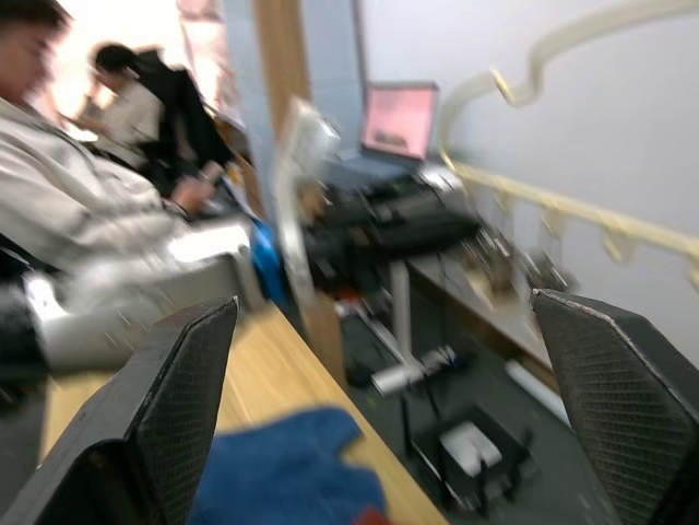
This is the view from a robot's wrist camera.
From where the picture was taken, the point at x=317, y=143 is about 23 centimeters away.
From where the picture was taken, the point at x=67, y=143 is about 91 centimeters away.
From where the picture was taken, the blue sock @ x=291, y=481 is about 35 centimeters away.
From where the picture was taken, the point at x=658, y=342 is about 7 centimeters away.
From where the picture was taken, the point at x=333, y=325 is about 57 centimeters away.
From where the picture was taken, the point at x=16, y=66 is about 85 centimeters away.
